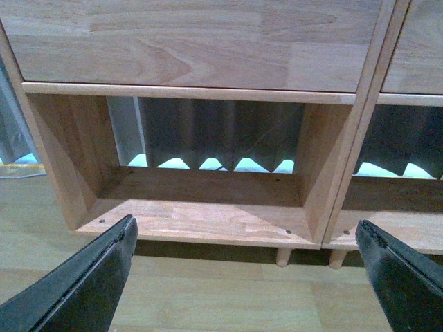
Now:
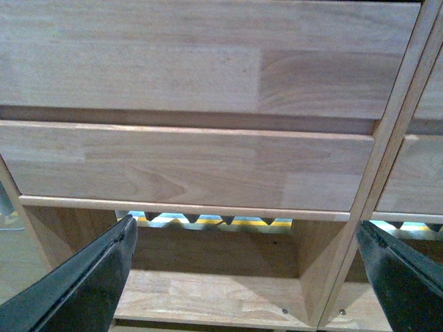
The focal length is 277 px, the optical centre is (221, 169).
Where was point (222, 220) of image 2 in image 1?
hidden
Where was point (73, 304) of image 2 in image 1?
on the gripper
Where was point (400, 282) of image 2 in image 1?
on the gripper
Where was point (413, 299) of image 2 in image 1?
on the gripper
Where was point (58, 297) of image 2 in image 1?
on the gripper
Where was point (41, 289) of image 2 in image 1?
on the gripper
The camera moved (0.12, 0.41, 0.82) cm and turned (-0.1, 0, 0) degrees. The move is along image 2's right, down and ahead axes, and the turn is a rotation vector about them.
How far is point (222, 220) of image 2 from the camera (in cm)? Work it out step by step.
Match in image 1: hidden, so can't triangulate
Estimated depth: about 92.3 cm
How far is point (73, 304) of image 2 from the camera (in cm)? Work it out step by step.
Match in image 1: it moves with the camera, so can't triangulate
Estimated depth: about 6.6 cm
